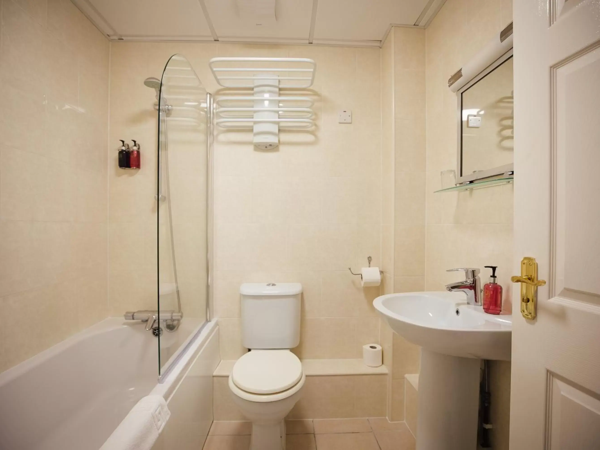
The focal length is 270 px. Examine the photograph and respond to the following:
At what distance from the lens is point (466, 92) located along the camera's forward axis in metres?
1.24

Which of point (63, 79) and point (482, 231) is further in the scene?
point (63, 79)

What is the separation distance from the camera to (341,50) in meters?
1.78

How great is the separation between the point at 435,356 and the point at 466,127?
1.02m

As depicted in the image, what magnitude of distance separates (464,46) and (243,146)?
131cm

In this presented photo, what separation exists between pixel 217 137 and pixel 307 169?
0.63 meters

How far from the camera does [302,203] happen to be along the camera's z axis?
178cm

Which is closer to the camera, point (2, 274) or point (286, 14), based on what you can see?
point (2, 274)

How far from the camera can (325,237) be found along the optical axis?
1.79 meters

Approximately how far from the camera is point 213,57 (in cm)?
177

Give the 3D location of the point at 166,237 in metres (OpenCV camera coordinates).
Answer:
(-0.55, 0.05, 1.11)

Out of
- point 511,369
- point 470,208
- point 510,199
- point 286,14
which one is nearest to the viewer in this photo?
point 511,369

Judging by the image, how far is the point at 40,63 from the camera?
50.0 inches

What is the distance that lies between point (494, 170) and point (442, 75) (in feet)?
2.44

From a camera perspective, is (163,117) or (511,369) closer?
(511,369)

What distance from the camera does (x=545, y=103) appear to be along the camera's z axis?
644mm

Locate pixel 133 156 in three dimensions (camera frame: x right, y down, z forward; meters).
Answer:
(-1.06, -0.44, 1.71)

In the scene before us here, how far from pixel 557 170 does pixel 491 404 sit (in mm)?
1020

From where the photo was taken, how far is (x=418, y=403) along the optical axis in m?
1.12

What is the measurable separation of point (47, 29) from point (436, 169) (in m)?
2.12

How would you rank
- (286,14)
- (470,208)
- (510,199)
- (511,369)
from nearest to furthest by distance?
(511,369) < (510,199) < (470,208) < (286,14)

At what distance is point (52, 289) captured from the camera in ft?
4.42

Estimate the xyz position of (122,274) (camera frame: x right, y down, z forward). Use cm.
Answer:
(-116, 32, 175)
